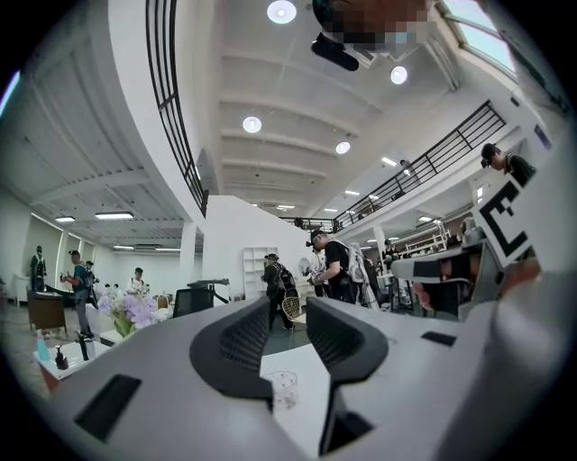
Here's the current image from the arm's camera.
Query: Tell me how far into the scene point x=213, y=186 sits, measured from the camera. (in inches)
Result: 241.3 inches
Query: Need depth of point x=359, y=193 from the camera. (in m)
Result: 8.436 meters
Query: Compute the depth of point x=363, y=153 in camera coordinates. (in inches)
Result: 215.2 inches
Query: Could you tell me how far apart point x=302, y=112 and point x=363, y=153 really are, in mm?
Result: 3430 millimeters
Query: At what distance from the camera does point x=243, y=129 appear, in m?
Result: 4.719 meters
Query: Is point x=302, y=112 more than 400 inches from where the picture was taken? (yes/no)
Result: No
